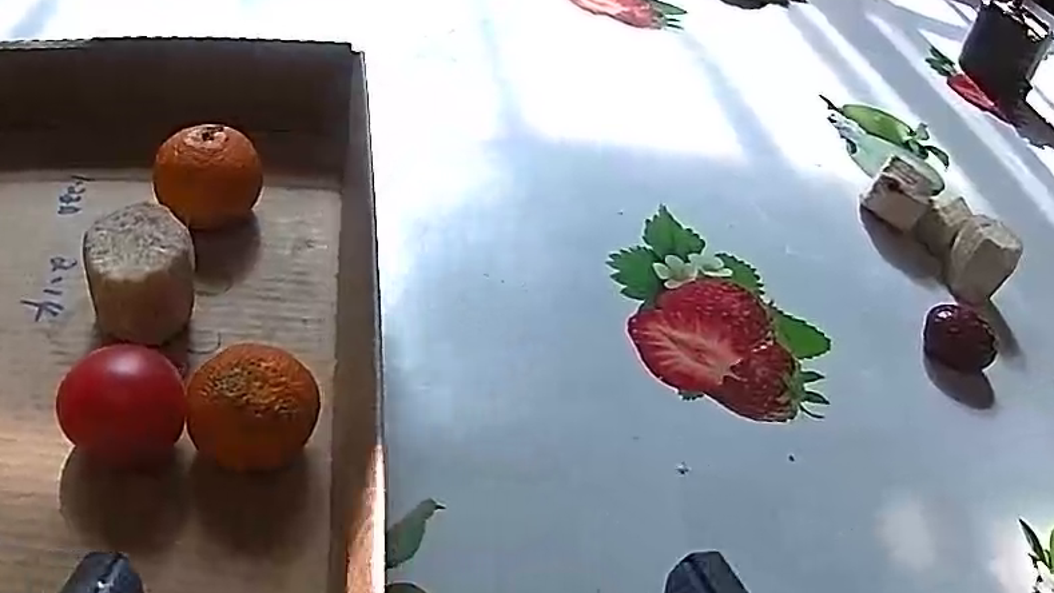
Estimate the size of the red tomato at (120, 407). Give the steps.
True size ~ 2.9 cm
Edge pixels: (120, 345), (120, 465)
Size in pixels = 465 - 345 = 120 px
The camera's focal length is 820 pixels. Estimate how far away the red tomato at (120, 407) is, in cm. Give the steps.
Depth = focal length * true size / size in pixels = 820 * 2.9 / 120 = 19.8 cm
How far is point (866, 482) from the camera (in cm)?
21.7
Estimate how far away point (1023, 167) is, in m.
0.371
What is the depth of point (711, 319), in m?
0.258
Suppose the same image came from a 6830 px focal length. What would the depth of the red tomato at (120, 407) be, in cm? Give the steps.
Depth = focal length * true size / size in pixels = 6830 * 2.9 / 120 = 165.1 cm
